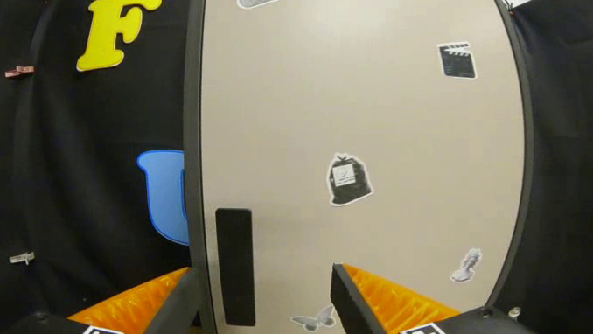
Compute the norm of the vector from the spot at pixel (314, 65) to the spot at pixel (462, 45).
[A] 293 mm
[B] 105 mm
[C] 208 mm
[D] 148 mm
D
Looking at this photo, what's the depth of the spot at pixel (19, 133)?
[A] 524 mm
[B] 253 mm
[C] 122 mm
A
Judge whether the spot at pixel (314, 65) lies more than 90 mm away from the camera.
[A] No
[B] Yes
B
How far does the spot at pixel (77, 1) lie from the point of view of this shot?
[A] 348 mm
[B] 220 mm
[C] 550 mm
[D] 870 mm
C
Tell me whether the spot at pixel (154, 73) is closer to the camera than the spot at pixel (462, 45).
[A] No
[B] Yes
A
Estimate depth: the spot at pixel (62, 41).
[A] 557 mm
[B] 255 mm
A
